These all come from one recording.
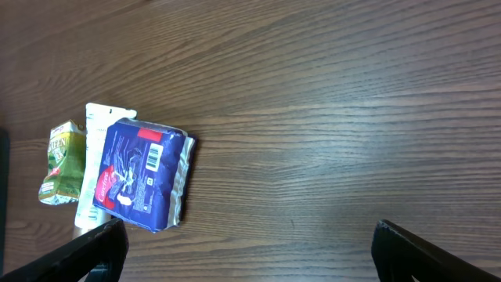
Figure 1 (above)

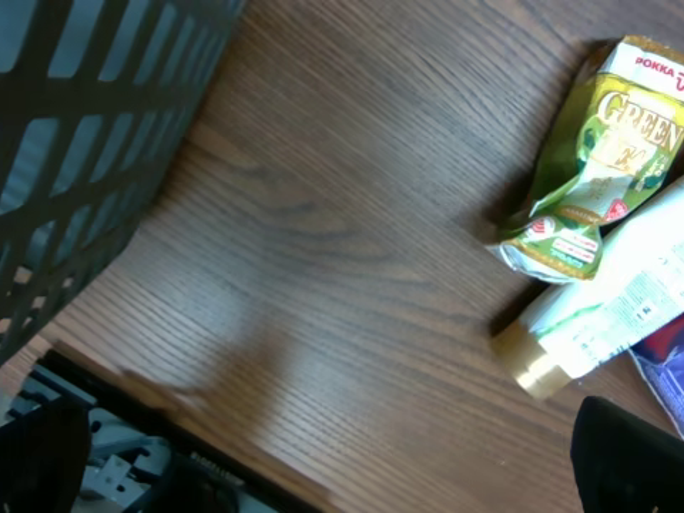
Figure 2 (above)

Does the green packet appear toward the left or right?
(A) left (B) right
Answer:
B
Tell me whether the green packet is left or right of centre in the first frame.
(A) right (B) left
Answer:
B
